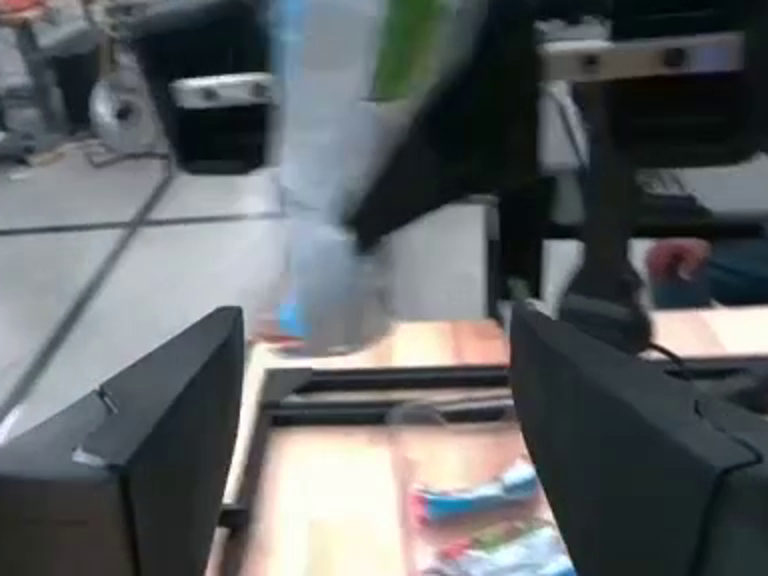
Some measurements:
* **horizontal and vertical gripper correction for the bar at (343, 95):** 6 mm left / 38 mm up.
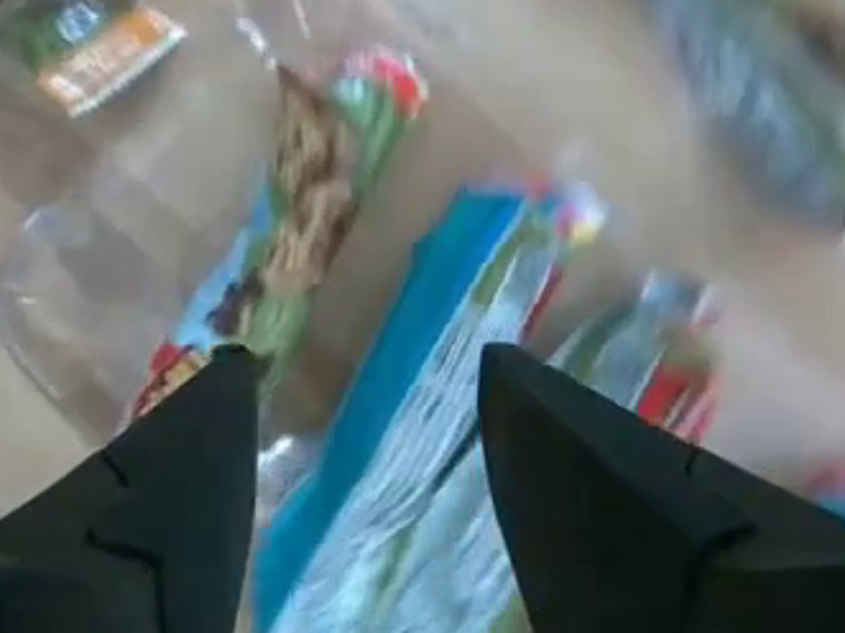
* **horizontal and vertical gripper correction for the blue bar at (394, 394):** 9 mm right / 42 mm down.
